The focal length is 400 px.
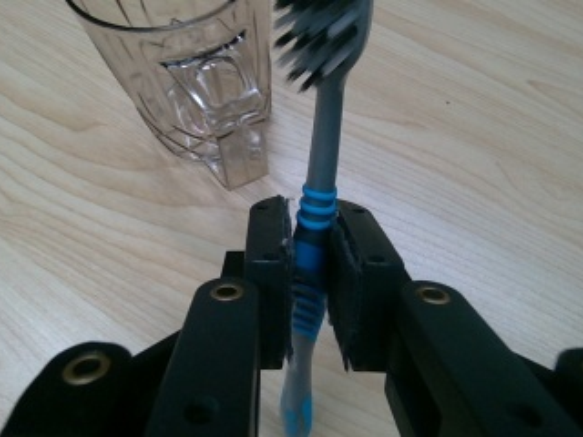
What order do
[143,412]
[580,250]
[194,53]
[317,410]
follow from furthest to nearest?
[580,250] → [317,410] → [194,53] → [143,412]

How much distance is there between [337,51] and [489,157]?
0.591 ft

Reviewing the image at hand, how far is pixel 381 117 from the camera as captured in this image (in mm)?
234

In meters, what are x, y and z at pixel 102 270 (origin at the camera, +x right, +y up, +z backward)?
(-0.098, -0.027, -0.201)

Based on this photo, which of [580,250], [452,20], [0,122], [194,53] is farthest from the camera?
[452,20]

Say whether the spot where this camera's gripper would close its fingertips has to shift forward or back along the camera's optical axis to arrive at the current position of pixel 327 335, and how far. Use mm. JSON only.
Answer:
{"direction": "forward", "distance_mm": 78}

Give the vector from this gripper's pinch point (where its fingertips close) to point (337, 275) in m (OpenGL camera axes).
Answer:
(0.006, -0.006, 0.023)

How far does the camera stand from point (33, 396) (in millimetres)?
52

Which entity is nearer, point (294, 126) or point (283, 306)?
point (283, 306)

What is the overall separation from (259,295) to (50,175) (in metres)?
0.198

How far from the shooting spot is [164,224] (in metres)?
0.210

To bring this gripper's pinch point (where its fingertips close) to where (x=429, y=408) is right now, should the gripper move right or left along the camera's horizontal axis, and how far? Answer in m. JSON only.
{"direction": "right", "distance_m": 0.019}

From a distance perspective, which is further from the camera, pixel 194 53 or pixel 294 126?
pixel 294 126

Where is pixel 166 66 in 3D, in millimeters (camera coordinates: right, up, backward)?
(-45, 55, -140)

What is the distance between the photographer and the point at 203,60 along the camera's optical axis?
0.139m

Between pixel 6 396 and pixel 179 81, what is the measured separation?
0.168m

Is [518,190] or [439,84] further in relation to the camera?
[439,84]

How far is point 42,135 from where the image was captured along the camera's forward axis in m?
0.229

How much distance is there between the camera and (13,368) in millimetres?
184

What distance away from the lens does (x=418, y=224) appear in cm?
21.1

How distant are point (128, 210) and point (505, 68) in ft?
0.785

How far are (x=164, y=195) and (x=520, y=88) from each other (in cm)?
21.8

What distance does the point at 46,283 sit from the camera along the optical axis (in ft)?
0.652

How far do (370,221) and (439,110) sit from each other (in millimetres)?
170

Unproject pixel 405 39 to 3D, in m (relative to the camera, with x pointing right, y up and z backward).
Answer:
(0.072, 0.114, -0.254)

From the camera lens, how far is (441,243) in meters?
0.207

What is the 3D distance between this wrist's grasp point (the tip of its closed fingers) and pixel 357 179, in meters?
0.115
